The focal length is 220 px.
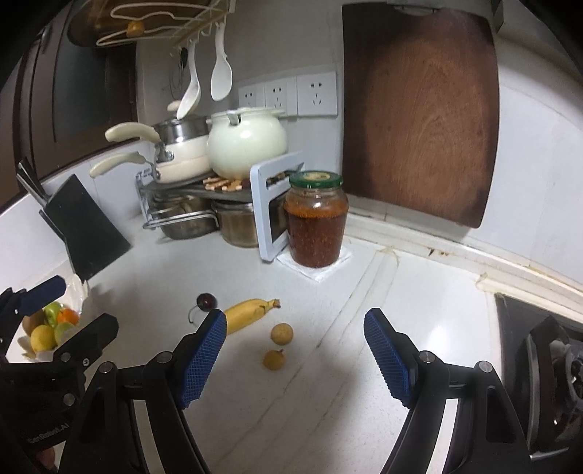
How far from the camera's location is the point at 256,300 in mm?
277

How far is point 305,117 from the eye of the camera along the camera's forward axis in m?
0.397

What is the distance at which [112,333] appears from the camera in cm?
9.8

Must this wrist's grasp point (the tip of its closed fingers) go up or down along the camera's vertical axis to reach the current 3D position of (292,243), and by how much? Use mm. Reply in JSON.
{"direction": "up", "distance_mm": 48}

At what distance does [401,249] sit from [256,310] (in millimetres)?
300

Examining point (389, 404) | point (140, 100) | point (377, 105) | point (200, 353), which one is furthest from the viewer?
point (140, 100)

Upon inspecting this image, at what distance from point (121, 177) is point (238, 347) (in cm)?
54.4

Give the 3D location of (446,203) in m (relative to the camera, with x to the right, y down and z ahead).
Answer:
(0.249, -0.077, 0.303)

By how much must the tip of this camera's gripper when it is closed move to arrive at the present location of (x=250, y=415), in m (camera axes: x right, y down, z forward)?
(-0.044, 0.126, 0.046)

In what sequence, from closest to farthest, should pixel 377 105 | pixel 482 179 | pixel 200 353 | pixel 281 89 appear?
pixel 200 353 → pixel 482 179 → pixel 377 105 → pixel 281 89

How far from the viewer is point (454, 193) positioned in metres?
0.288

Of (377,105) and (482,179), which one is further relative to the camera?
(377,105)

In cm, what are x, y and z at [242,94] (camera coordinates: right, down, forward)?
(-12.5, -37.4, 43.6)

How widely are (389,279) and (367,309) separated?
0.260 ft

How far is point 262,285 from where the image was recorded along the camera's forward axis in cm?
34.5

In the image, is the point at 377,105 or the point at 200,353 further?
the point at 377,105

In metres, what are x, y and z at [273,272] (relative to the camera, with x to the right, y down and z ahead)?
(-0.035, 0.036, 0.370)

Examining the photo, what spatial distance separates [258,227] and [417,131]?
0.295m

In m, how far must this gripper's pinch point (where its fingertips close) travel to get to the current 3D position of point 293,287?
0.210

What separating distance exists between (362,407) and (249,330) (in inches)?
6.48

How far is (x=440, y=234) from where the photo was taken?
363 mm

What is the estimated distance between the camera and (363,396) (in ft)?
0.615

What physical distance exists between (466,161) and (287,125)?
355 mm

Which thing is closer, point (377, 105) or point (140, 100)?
point (377, 105)

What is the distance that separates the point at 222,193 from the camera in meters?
0.344

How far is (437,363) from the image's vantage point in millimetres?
65

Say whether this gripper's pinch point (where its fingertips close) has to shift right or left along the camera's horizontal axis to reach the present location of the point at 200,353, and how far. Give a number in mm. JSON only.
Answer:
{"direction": "left", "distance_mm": 40}
